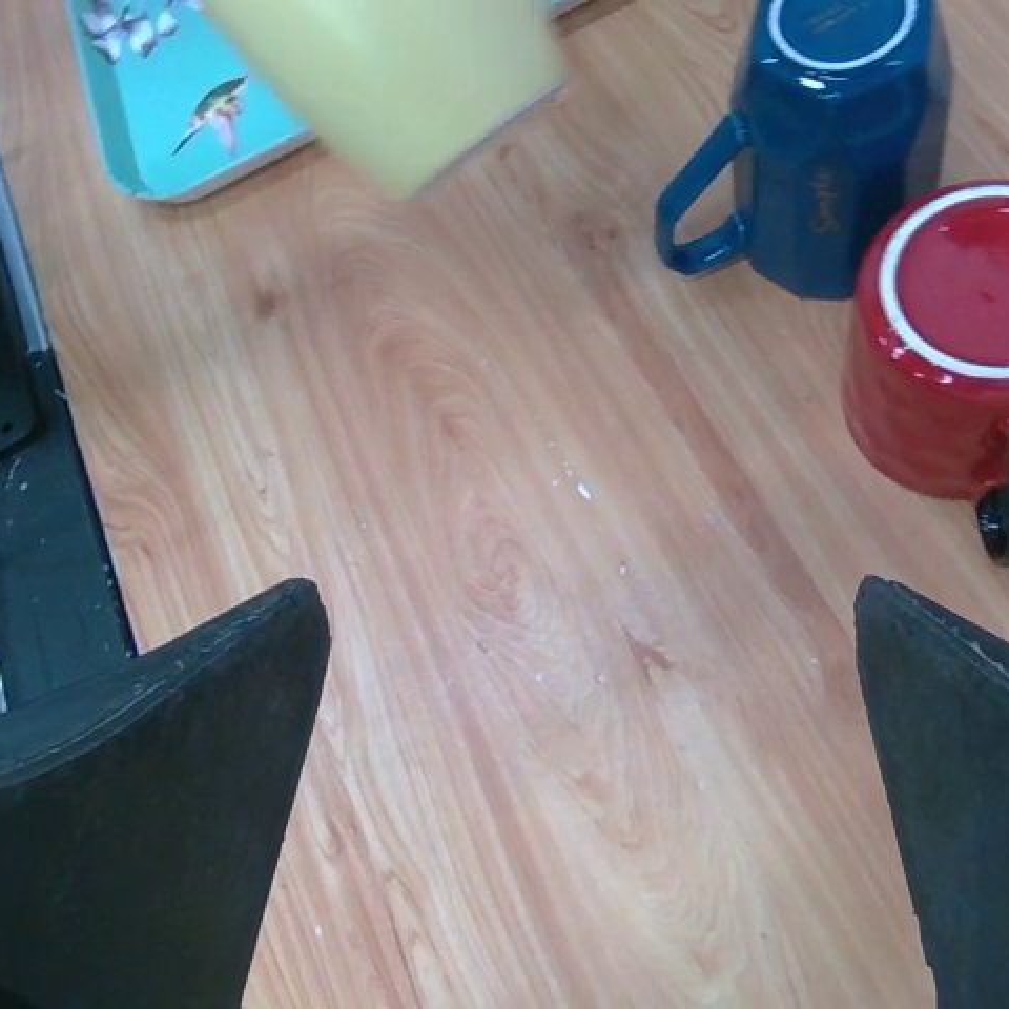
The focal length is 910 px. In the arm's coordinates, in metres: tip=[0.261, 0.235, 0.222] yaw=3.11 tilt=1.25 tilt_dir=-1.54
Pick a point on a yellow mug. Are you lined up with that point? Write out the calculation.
Yellow mug: at (406, 74)
Going straight down, the gripper lands at: (680, 740)
Error right in the image ≈ -0.041 m
Error up in the image ≈ 0.134 m
Image right, in the arm's axes = (cos(yaw), sin(yaw)) = (cos(3.11), sin(3.11)) = (-1.000, 0.032)
Image up, in the arm's axes = (-sin(yaw), cos(yaw)) = (-0.032, -1.000)
Move = error right × image right + error up × image up = -0.041 × (-1.000, 0.032) + 0.134 × (-0.032, -1.000) = (0.037, -0.135) m
New position = tip + move = (0.261, 0.235) + (0.037, -0.135) = (0.298, 0.100) m
Length of the move = √(0.037² + (-0.135)²) = 0.140 m
Lined up (within 0.02 m)? 0.140 ≥ 0.02, so no
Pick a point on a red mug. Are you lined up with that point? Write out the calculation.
Red mug: at (993, 293)
Going straight down, the gripper lands at: (680, 740)
Error right in the image ≈ 0.110 m
Error up in the image ≈ 0.124 m
Image right, in the arm's axes = (cos(yaw), sin(yaw)) = (cos(3.11), sin(3.11)) = (-1.000, 0.032)
Image up, in the arm's axes = (-sin(yaw), cos(yaw)) = (-0.032, -1.000)
Move = error right × image right + error up × image up = 0.110 × (-1.000, 0.032) + 0.124 × (-0.032, -1.000) = (-0.114, -0.120) m
New position = tip + move = (0.261, 0.235) + (-0.114, -0.120) = (0.147, 0.115) m
Length of the move = √((-0.114)² + (-0.120)²) = 0.166 m
Lined up (within 0.02 m)? 0.166 ≥ 0.02, so no
